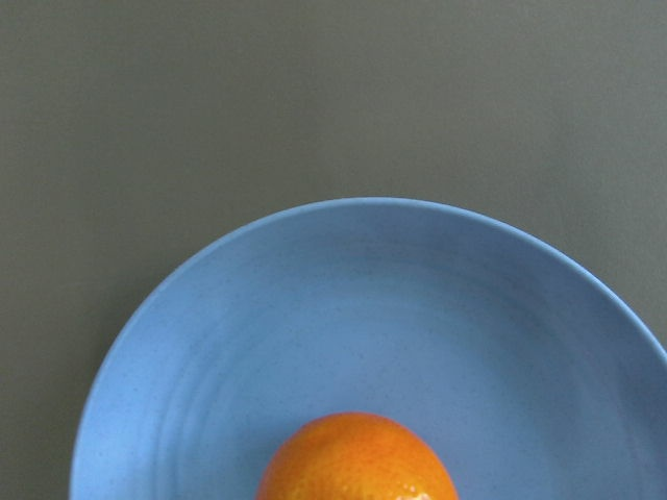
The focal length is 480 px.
Now find how far the orange at (356, 458) is from the plate at (314, 314). (Unit: m)
0.061m

If I'm looking through this camera, how far away is the plate at (314, 314) (m)?
0.197m

What's the camera's distance to the orange at (356, 458) (m)?
0.154m

Let me know the depth of the spot at pixel (303, 122). (Unit: m)
0.204m

What's the camera depth reading for the spot at pixel (490, 305) (m)?
0.185m

